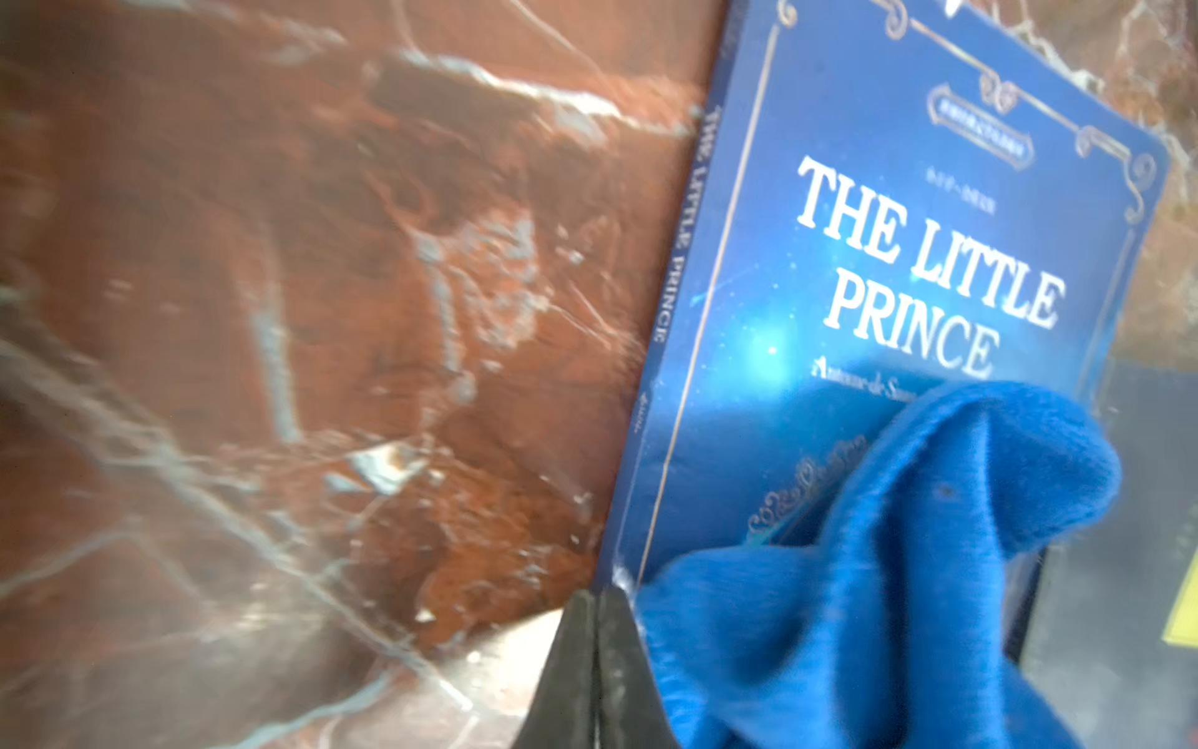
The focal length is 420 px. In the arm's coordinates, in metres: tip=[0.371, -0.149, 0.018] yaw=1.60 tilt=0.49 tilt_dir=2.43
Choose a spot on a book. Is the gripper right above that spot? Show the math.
Book: at (921, 201)
Going straight down, the gripper lands at: (586, 587)
Error right in the picture ≈ 0.095 m
Error up in the picture ≈ 0.091 m
Picture right, in the arm's axes = (cos(yaw), sin(yaw)) = (cos(1.60), sin(1.60)) = (-0.029, 1.000)
Picture up, in the arm's axes = (-sin(yaw), cos(yaw)) = (-1.000, -0.029)
Move = error right * picture right + error up * picture up = 0.095 * (-0.029, 1.000) + 0.091 * (-1.000, -0.029) = (-0.094, 0.092) m
New position = tip + move = (0.371, -0.149) + (-0.094, 0.092) = (0.277, -0.057) m
Length of the move = sqrt((-0.094)^2 + 0.092^2) = 0.132 m
Lined up (within 0.02 m)? 0.132 >= 0.02, so no
